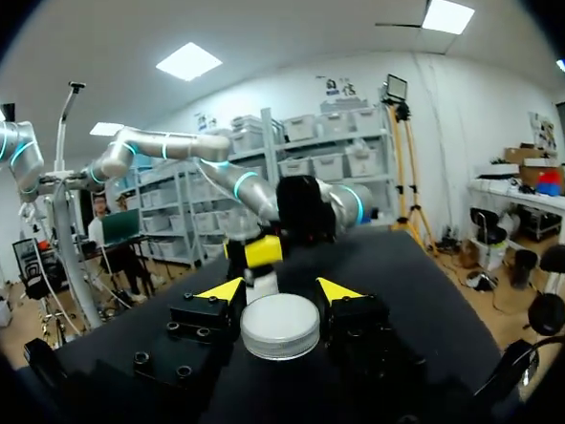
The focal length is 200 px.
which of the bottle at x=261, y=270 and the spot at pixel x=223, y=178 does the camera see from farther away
The spot at pixel x=223, y=178 is more distant.
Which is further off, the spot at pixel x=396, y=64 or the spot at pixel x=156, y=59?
The spot at pixel x=396, y=64 is further.
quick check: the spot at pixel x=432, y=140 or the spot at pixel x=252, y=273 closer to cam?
The spot at pixel x=252, y=273 is closest.
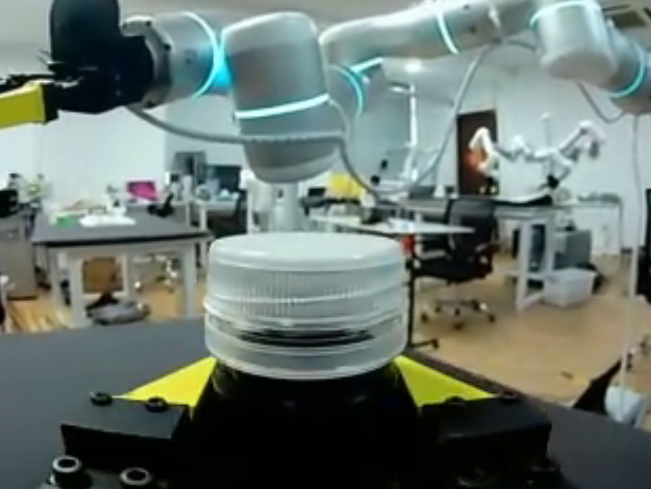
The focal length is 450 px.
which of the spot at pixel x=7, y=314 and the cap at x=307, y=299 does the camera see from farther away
The spot at pixel x=7, y=314 is more distant.
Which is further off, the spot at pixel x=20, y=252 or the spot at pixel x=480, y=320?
The spot at pixel x=480, y=320 is further.
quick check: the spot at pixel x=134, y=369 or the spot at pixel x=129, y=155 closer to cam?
The spot at pixel x=134, y=369 is closest.
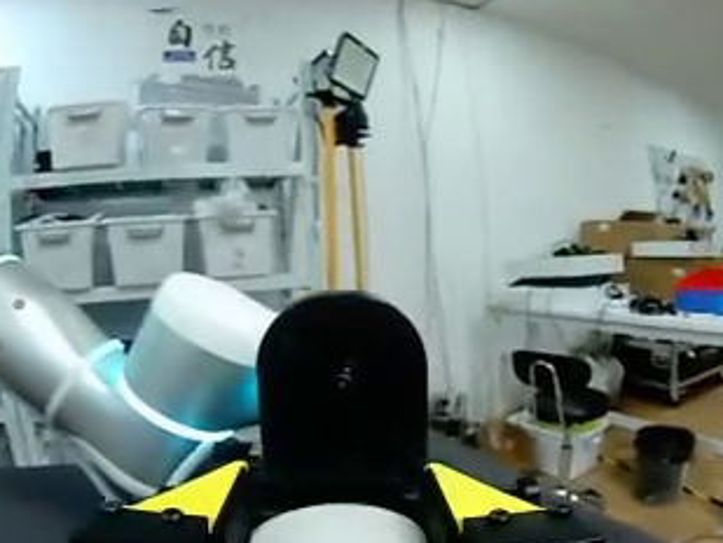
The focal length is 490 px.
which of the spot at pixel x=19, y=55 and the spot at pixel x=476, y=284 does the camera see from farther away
The spot at pixel x=476, y=284 is more distant.
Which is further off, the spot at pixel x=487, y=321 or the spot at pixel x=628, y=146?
The spot at pixel x=628, y=146 is further.
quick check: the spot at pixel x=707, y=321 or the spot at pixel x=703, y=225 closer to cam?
The spot at pixel x=707, y=321 is closest.
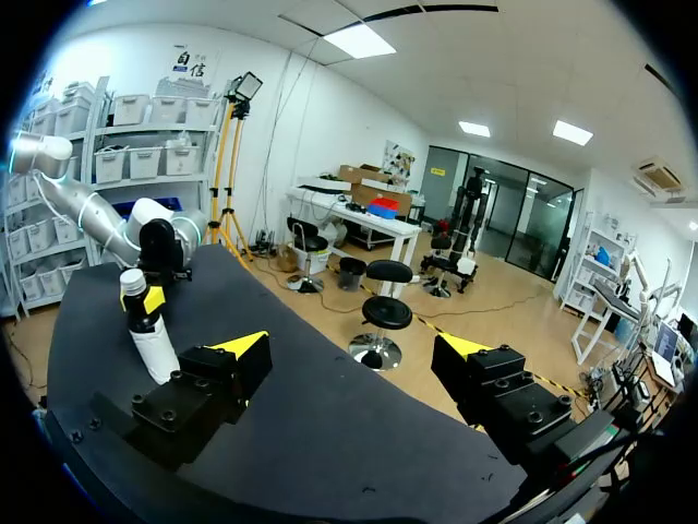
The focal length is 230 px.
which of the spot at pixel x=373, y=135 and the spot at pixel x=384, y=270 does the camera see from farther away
The spot at pixel x=373, y=135 is more distant.
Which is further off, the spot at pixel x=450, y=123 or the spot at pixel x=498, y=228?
The spot at pixel x=498, y=228 is further.
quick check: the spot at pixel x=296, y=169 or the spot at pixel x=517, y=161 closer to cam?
The spot at pixel x=296, y=169 is closest.
